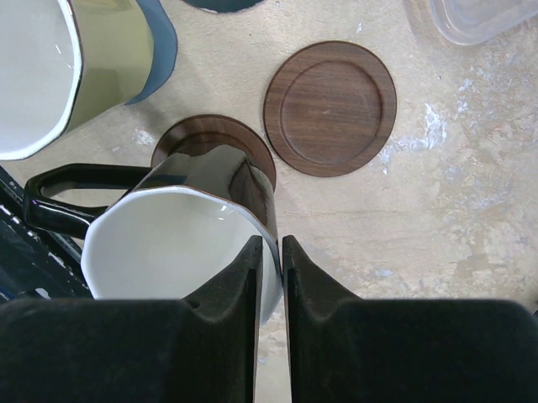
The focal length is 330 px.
Looking at this image, which object is closer to the gripper's fingertips: the black mug @ x=168, y=243 or the blue-grey coaster @ x=160, y=42?
[1] the blue-grey coaster [2] the black mug
Answer:
[2]
Against the dark brown coaster @ x=210, y=130, is the blue-grey coaster @ x=160, y=42 down or up in the picture?
[1] up [2] down
Answer:
[1]
Which way — left or right — should the gripper slide to avoid the dark brown coaster @ x=210, y=130?
[1] left [2] right
Answer:
[2]
Would a 0.059 metres advance along the gripper axis move the fingertips beyond the level of the dark brown coaster @ x=210, y=130?
[1] Yes [2] No
Answer:
[2]
